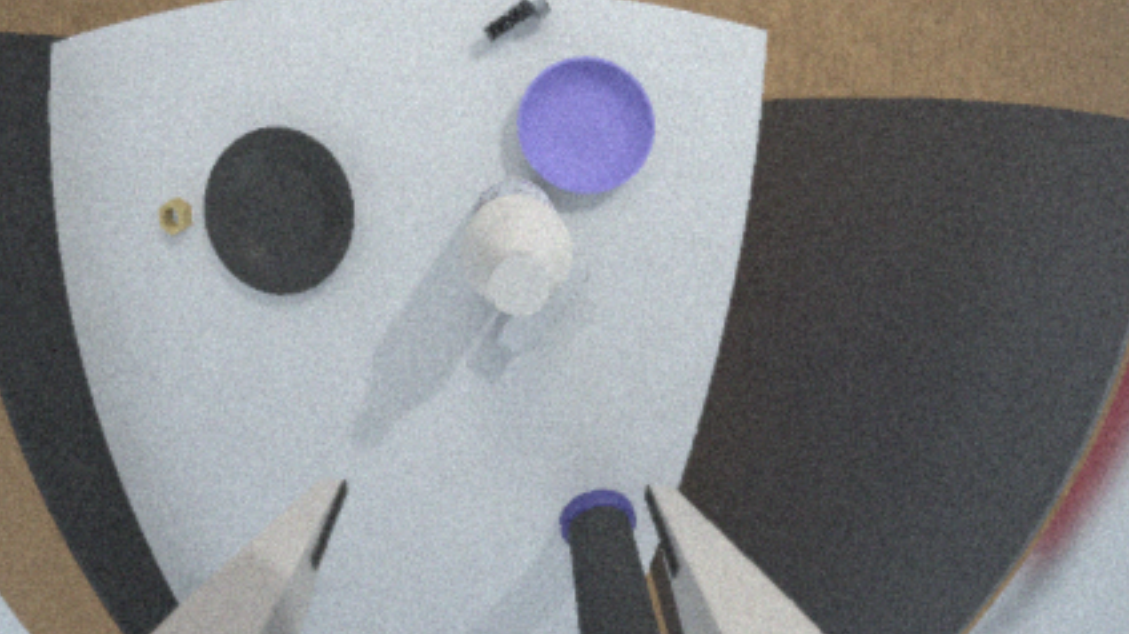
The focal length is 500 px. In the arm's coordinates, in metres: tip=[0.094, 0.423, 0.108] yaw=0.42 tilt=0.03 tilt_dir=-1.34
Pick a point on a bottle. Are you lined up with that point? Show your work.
Bottle: pixel (515, 230)
Going straight down, the gripper lands at: (501, 309)
Offset right in the picture ≈ 0.007 m
Offset up in the picture ≈ 0.032 m
Picture right, in the arm's axes = (cos(yaw), sin(yaw)) = (cos(0.42), sin(0.42)) = (0.913, 0.408)
Picture up, in the arm's axes = (-sin(yaw), cos(yaw)) = (-0.408, 0.913)
Move = offset right × picture right + offset up × picture up = 0.007 × (0.913, 0.408) + 0.032 × (-0.408, 0.913) = (-0.007, 0.032) m
Target = tip + move = (0.094, 0.423) + (-0.007, 0.032) = (0.087, 0.455) m
Length of the move = √((-0.007)² + 0.032²) = 0.033 m
Lined up (within 0.02 m)? 0.033 ≥ 0.02, so no
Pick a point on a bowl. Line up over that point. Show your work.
Bowl: pixel (587, 123)
Going straight down, the gripper lands at: (501, 309)
Offset right in the picture ≈ 0.068 m
Offset up in the picture ≈ 0.094 m
Picture right, in the arm's axes = (cos(yaw), sin(yaw)) = (cos(0.42), sin(0.42)) = (0.913, 0.408)
Picture up, in the arm's axes = (-sin(yaw), cos(yaw)) = (-0.408, 0.913)
Move = offset right × picture right + offset up × picture up = 0.068 × (0.913, 0.408) + 0.094 × (-0.408, 0.913) = (0.024, 0.114) m
Target = tip + move = (0.094, 0.423) + (0.024, 0.114) = (0.118, 0.537) m
Length of the move = √(0.024² + 0.114²) = 0.116 m
Lined up to begin with (within 0.02 m)? 0.116 ≥ 0.02, so no
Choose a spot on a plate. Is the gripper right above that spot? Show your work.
Plate: pixel (278, 211)
Going straight down, the gripper lands at: (501, 309)
Offset right in the picture ≈ -0.209 m
Offset up in the picture ≈ 0.015 m
Picture right, in the arm's axes = (cos(yaw), sin(yaw)) = (cos(0.42), sin(0.42)) = (0.913, 0.408)
Picture up, in the arm's axes = (-sin(yaw), cos(yaw)) = (-0.408, 0.913)
Move = offset right × picture right + offset up × picture up = -0.209 × (0.913, 0.408) + 0.015 × (-0.408, 0.913) = (-0.197, -0.072) m
Target = tip + move = (0.094, 0.423) + (-0.197, -0.072) = (-0.103, 0.351) m
Length of the move = √((-0.197)² + (-0.072)²) = 0.210 m
Lined up (within 0.02 m)? 0.210 ≥ 0.02, so no
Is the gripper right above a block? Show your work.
Block: pixel (533, 326)
Going straight down, the gripper lands at: (501, 309)
Offset right in the picture ≈ 0.028 m
Offset up in the picture ≈ -0.073 m
Picture right, in the arm's axes = (cos(yaw), sin(yaw)) = (cos(0.42), sin(0.42)) = (0.913, 0.408)
Picture up, in the arm's axes = (-sin(yaw), cos(yaw)) = (-0.408, 0.913)
Move = offset right × picture right + offset up × picture up = 0.028 × (0.913, 0.408) + (-0.073) × (-0.408, 0.913) = (0.055, -0.055) m
Target = tip + move = (0.094, 0.423) + (0.055, -0.055) = (0.149, 0.368) m
Length of the move = √(0.055² + (-0.055)²) = 0.078 m
Lined up (within 0.02 m)? 0.078 ≥ 0.02, so no
